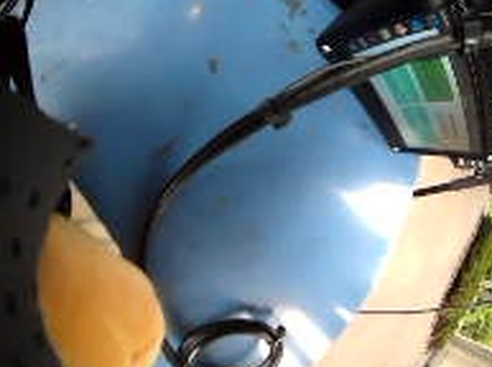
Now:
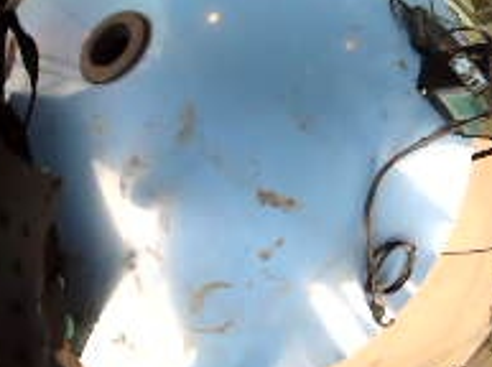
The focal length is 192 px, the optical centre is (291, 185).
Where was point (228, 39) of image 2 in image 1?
out of view
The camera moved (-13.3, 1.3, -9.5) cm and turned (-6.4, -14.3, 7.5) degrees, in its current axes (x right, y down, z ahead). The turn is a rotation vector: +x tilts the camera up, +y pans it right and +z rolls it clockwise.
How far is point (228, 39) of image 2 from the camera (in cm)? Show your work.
In image 1: out of view, so can't triangulate
Depth ≈ 12.9 cm
